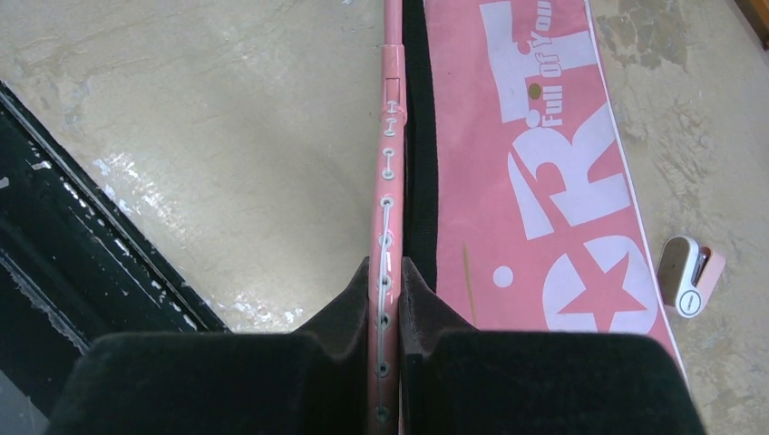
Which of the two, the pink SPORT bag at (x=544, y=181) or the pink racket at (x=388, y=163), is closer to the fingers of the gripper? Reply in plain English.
That would be the pink racket.
